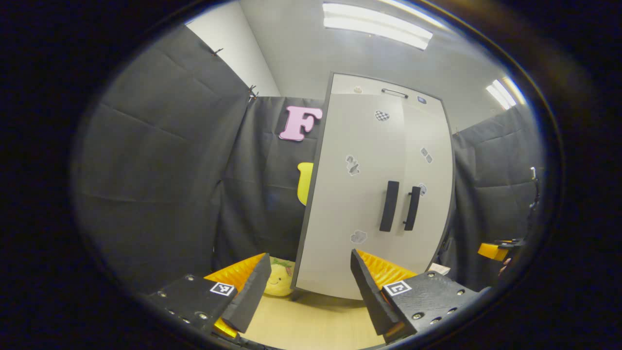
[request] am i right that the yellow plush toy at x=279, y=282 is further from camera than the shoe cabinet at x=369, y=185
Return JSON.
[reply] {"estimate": true}
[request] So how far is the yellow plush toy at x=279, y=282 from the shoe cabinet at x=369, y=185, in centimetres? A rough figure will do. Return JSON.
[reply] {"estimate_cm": 61}
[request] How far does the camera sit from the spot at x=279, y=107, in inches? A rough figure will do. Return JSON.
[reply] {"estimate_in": 46}
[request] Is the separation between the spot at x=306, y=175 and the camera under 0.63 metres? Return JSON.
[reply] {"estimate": false}
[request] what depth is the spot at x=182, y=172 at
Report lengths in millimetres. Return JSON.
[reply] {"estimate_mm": 645}
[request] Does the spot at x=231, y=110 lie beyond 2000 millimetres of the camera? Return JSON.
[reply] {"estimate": false}
